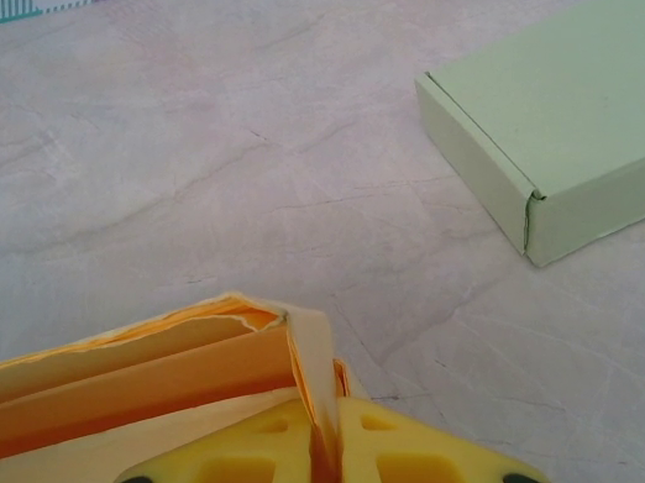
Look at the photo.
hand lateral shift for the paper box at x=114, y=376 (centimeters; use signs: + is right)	-4.7
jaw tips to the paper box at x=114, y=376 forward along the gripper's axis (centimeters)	1.5
